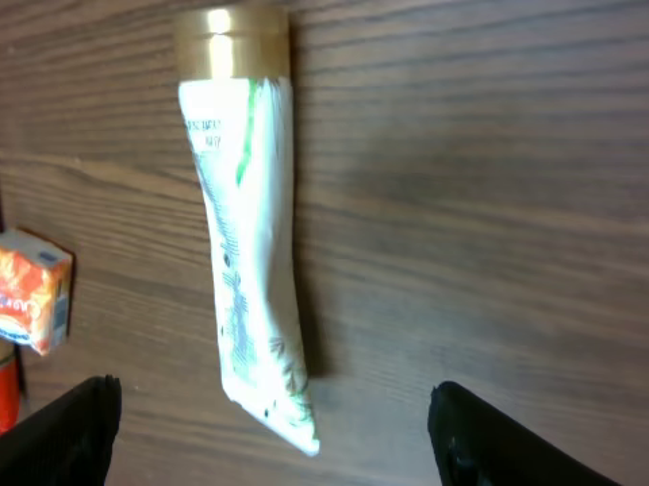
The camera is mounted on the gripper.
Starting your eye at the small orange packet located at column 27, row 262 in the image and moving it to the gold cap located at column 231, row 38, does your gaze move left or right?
right

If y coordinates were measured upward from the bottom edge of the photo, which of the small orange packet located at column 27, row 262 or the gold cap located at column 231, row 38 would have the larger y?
the gold cap

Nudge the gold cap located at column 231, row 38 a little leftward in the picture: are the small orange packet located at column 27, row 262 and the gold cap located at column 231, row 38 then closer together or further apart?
closer together

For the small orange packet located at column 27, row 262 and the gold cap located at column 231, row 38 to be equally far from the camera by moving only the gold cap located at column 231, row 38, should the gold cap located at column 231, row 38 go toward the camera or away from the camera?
away from the camera

